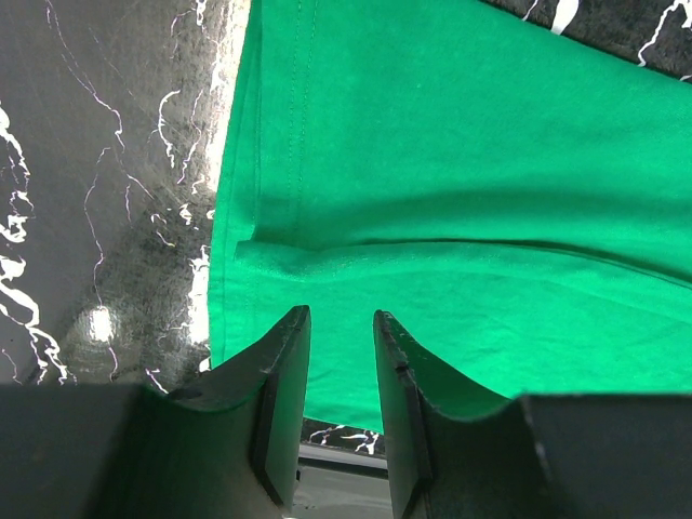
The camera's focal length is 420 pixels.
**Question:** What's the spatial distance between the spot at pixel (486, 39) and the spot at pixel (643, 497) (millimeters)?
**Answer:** Approx. 181 mm.

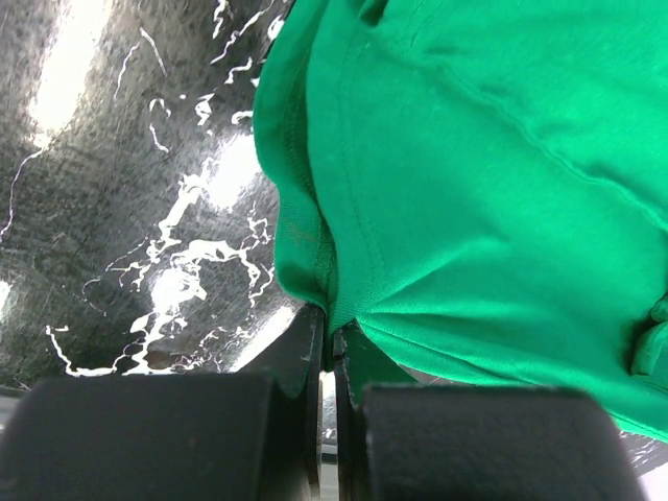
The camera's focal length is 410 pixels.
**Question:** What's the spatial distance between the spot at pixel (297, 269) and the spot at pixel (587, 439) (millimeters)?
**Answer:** Approx. 116 mm.

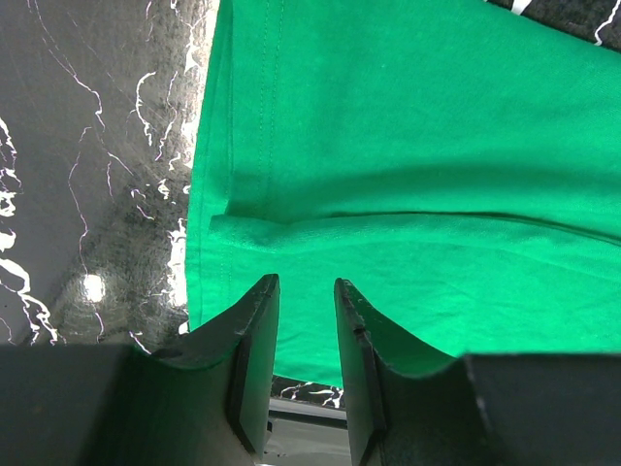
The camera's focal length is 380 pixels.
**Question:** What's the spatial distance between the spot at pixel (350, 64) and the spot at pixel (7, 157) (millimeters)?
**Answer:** Approx. 199 mm.

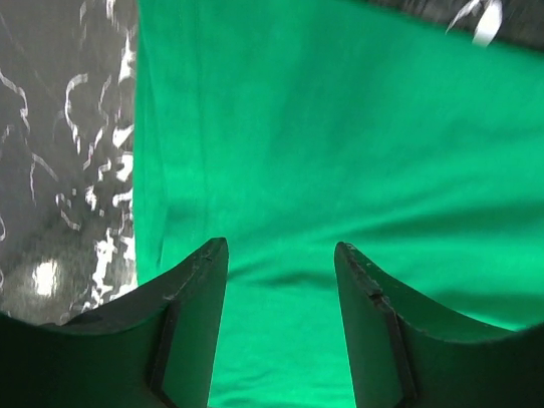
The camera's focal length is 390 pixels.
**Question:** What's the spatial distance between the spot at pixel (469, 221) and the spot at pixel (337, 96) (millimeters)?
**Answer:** Approx. 93 mm.

